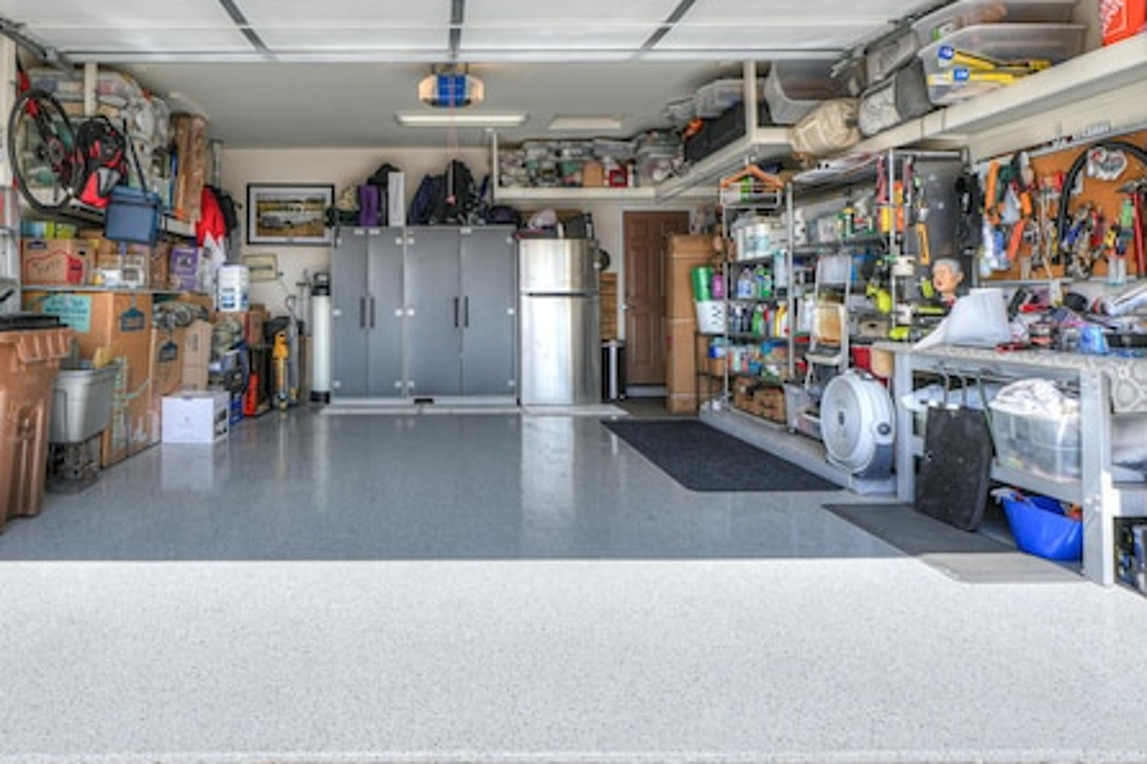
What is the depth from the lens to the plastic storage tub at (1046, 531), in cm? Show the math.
Opposite edges: (1007, 525), (1082, 525)
True span parallel to the image plane ~ 32.4 cm
Apparent span = 1082 - 1007 = 75 px
Focal length ~ 770 px
Depth = focal length * true span / apparent span = 770 * 32.4 / 75 = 332.6 cm
